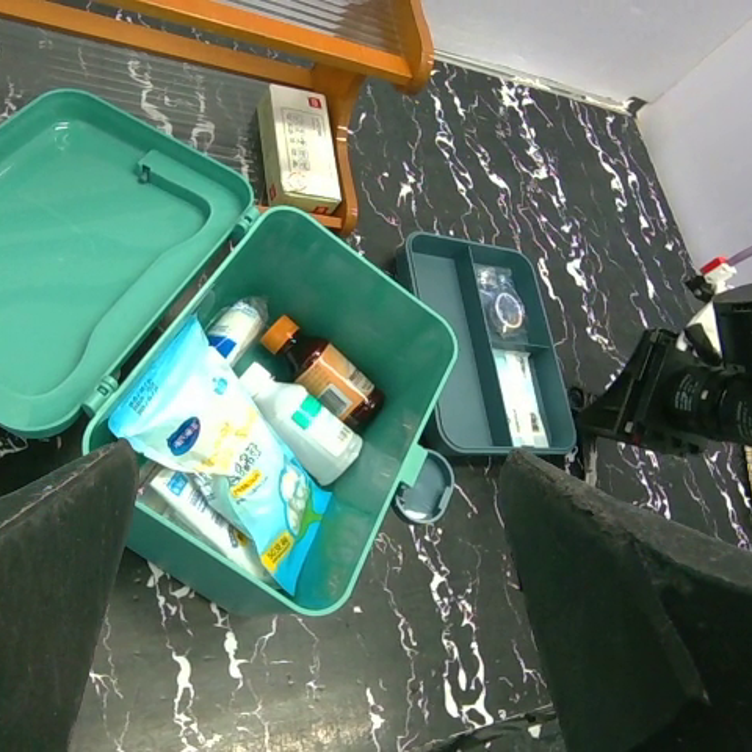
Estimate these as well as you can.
Looking at the image, the white bottle at (325, 445) is positioned relative to the white carton at (300, 163) in this vertical direction: down.
the location of the white carton at (300, 163) relative to the brown bottle at (325, 372), in camera left/right, up/down, forward/back: 2.1 cm left, 18.0 cm up and 7.3 cm forward
